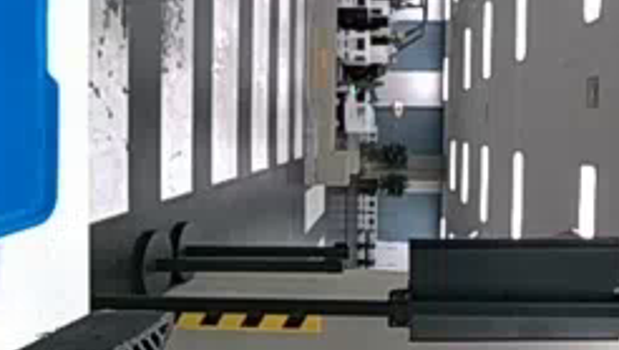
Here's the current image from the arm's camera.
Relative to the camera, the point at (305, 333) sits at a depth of 238.5 centimeters.
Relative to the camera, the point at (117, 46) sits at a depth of 221.2 centimeters.
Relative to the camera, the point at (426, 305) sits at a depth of 161.1 centimeters.
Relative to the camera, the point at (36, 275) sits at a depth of 58.3 centimeters.
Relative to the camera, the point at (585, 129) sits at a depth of 398.7 centimeters.
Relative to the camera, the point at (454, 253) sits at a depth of 169.9 centimeters.
